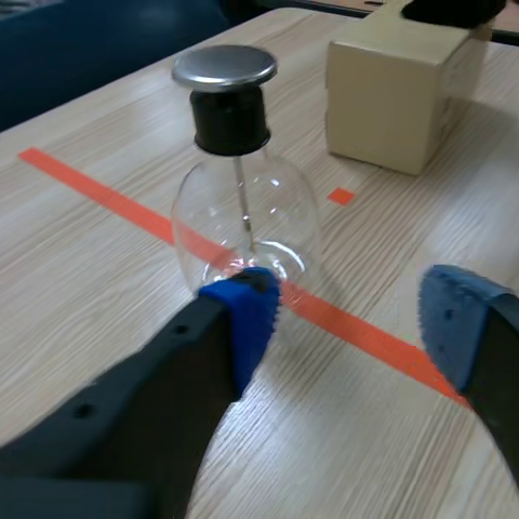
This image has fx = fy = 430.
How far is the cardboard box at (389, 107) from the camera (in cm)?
36.1
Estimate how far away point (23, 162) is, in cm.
42.9
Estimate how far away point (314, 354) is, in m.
0.265
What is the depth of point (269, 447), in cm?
22.7
